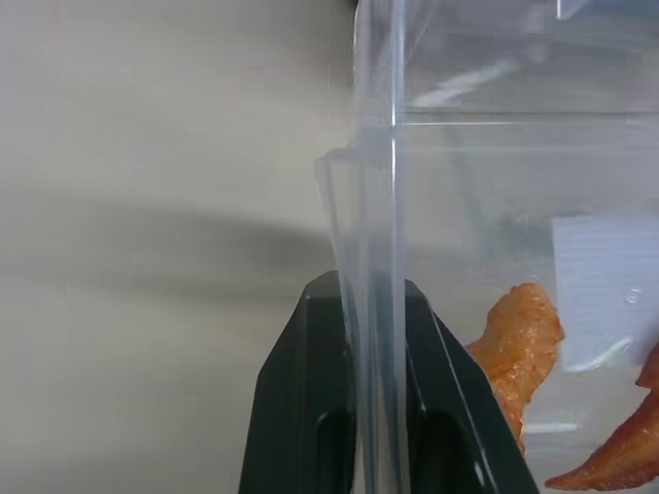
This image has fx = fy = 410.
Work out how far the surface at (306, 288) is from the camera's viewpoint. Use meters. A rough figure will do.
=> 0.08 m or so.
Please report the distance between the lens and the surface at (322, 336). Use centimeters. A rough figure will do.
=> About 7 cm from the camera.
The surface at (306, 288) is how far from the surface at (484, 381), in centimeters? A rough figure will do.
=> Around 3 cm.
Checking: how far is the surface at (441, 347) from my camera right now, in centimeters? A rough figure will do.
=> The camera is 7 cm from the surface at (441, 347).
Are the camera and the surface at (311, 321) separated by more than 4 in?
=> no
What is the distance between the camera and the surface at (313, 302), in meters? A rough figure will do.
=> It's 0.07 m away.
